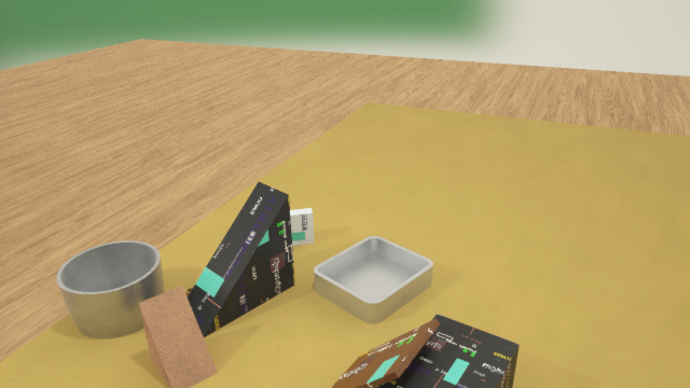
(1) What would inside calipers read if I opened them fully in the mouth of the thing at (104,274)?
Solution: About 94mm
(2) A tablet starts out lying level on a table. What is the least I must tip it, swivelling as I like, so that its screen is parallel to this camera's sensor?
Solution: About 64°
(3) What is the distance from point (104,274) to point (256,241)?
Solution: About 189mm
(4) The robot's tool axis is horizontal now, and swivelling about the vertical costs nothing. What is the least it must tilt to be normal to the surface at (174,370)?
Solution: About 38°
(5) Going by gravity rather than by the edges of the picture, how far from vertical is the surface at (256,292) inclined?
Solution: About 0°
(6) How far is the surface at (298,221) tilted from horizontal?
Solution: About 90°
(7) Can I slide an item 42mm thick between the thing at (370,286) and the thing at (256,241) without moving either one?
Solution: No
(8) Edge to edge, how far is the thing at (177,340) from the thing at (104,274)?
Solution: About 48mm
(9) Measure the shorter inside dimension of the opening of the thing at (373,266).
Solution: About 88mm
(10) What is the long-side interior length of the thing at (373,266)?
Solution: About 101mm
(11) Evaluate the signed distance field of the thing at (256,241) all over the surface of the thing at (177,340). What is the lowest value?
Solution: About 10mm
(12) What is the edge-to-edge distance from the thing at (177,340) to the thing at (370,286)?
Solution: About 144mm
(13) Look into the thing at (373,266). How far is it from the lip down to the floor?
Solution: About 22mm
